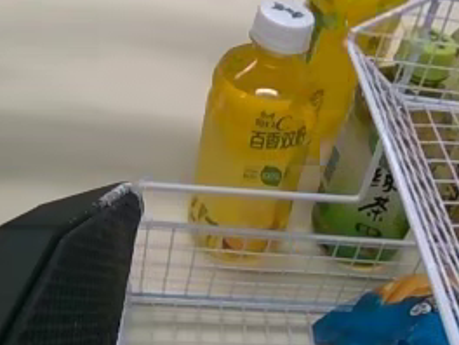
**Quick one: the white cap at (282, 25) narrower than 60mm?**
yes

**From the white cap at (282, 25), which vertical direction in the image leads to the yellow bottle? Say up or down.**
down

